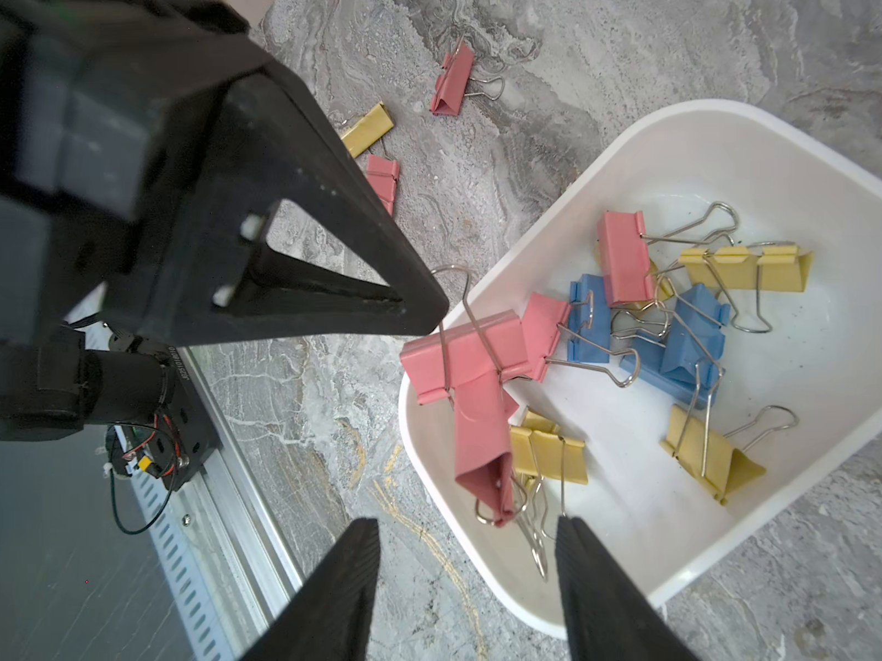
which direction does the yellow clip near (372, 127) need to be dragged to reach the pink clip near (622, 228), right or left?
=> right
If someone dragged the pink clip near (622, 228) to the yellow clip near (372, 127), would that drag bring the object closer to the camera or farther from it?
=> farther
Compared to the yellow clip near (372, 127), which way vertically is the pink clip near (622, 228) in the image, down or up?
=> down
